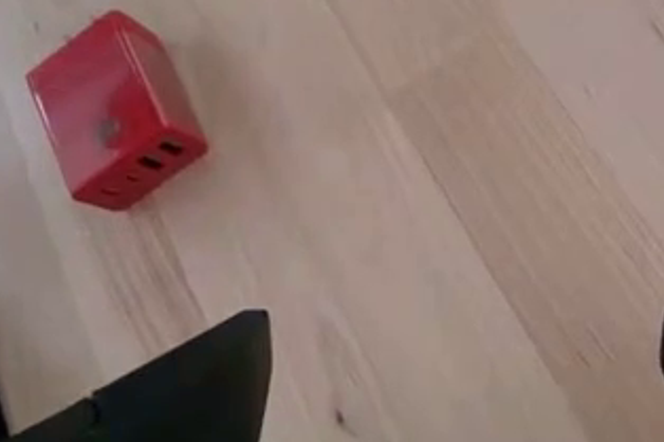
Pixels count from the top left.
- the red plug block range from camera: 238 millimetres
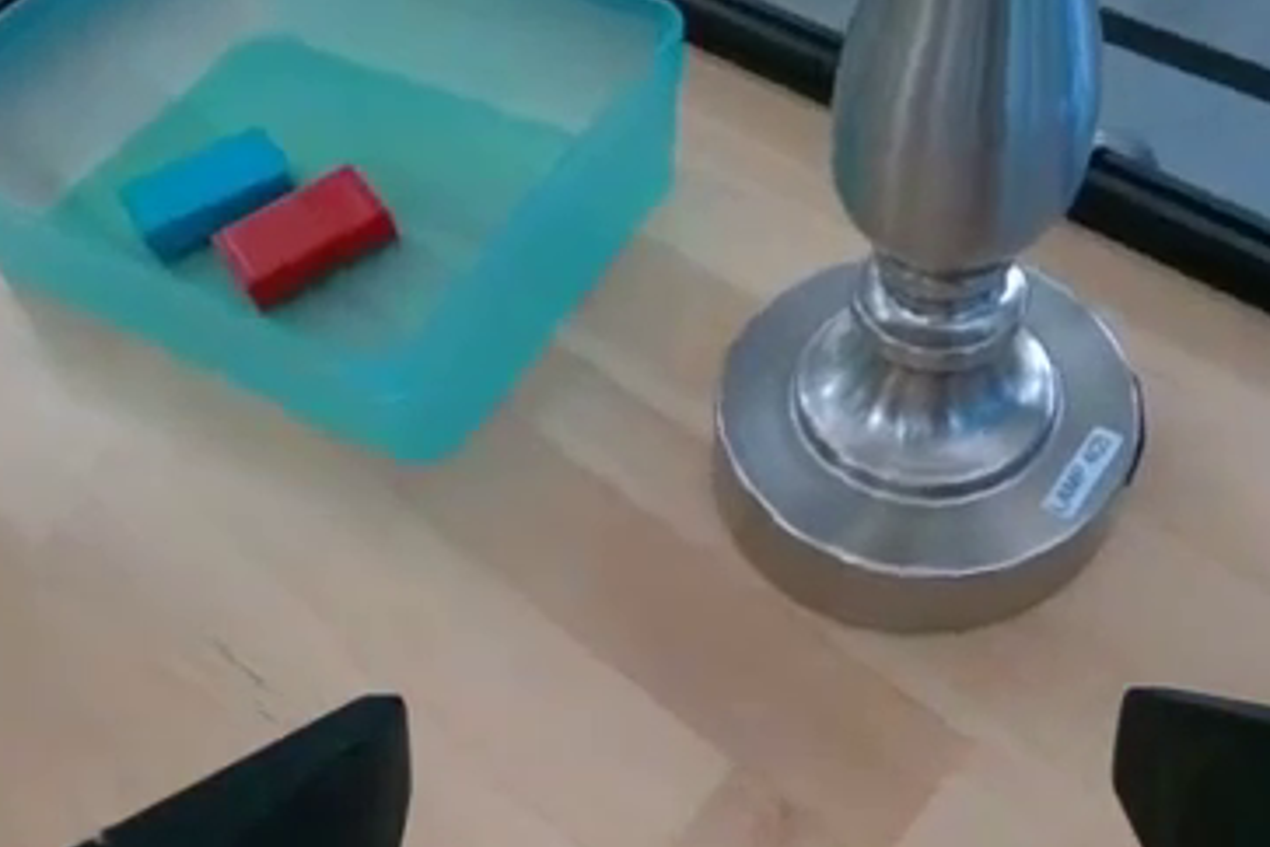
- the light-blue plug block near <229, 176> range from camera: 452 millimetres
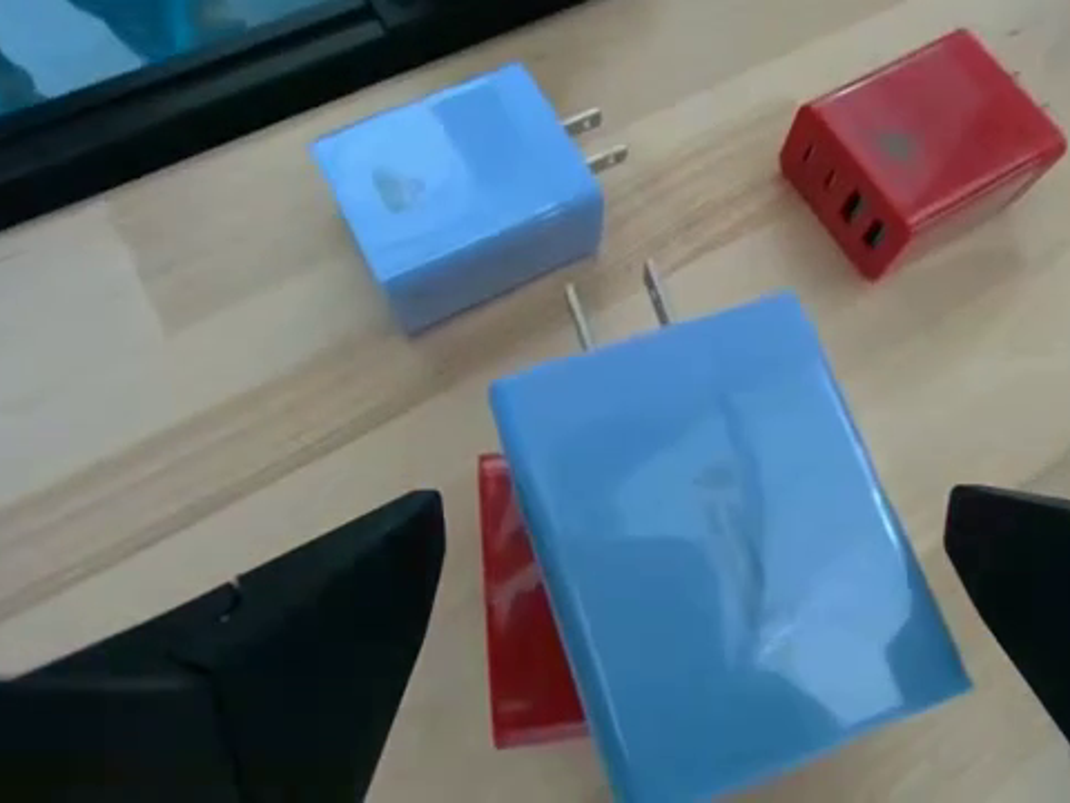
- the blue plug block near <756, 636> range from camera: 83 millimetres
